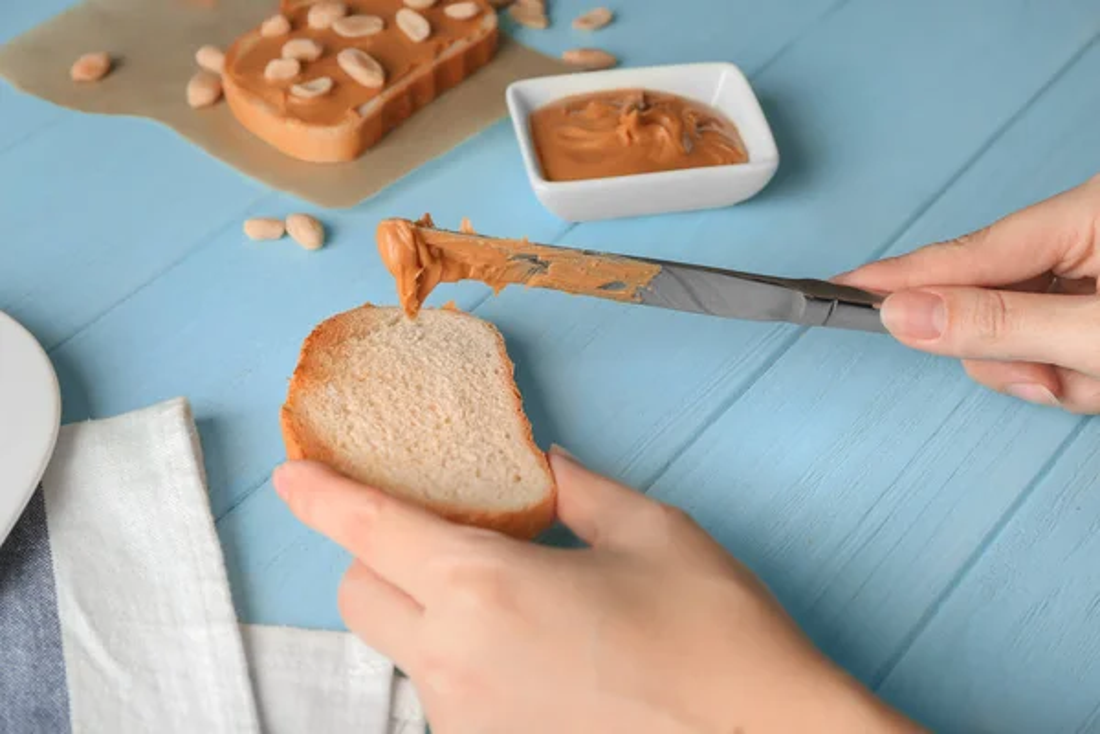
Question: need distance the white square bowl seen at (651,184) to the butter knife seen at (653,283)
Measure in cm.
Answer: 8.4 centimetres

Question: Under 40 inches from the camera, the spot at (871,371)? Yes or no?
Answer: yes

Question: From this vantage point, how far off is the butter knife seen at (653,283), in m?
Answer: 0.483 metres

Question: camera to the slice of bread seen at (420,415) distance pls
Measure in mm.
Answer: 496 millimetres

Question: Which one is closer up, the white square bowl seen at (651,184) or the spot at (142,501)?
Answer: the spot at (142,501)

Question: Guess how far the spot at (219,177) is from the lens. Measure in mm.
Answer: 586 millimetres

